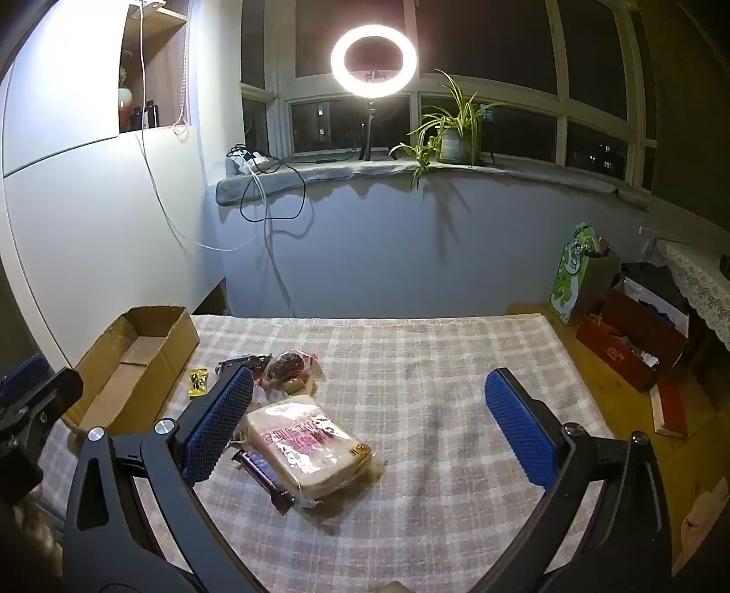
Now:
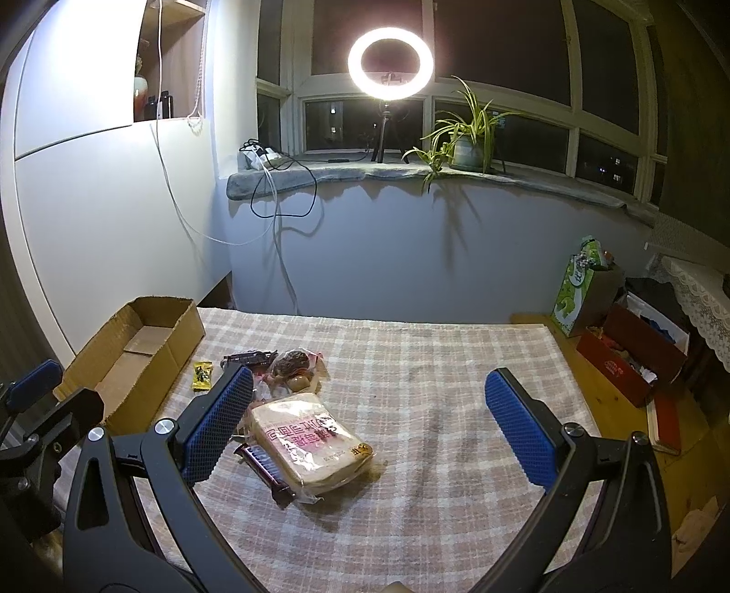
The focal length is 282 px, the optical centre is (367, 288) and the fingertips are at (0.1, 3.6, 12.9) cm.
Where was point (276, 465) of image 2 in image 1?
[274, 469]
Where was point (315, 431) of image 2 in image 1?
[311, 433]
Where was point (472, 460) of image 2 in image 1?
[475, 455]
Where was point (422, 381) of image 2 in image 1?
[420, 377]
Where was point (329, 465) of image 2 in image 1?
[327, 467]
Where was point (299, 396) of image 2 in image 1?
[294, 399]
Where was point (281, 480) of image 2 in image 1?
[280, 484]
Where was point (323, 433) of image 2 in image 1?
[319, 435]
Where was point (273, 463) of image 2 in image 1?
[270, 467]
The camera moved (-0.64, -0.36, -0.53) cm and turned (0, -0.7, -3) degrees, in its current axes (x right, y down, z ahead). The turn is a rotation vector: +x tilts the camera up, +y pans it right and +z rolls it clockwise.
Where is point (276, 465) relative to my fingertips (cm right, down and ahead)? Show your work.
In image 1: (274, 469)
Lens distortion: too large to triangulate
Estimated depth ≈ 21.5 cm
Right of the camera ≈ -8.4 cm
Down from the camera ≈ 16.5 cm
Offset = (right, down, depth) - fingertips = (-8.4, 16.5, 21.5) - (0.1, 3.6, 12.9) = (-8.5, 12.9, 8.6) cm
Between the fingers? no
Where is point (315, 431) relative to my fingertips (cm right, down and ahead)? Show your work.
In image 1: (311, 433)
Lens distortion: too large to triangulate
Estimated depth ≈ 23.7 cm
Right of the camera ≈ -4.9 cm
Down from the camera ≈ 13.4 cm
Offset = (right, down, depth) - fingertips = (-4.9, 13.4, 23.7) - (0.1, 3.6, 12.9) = (-5.0, 9.8, 10.8) cm
Between the fingers? no
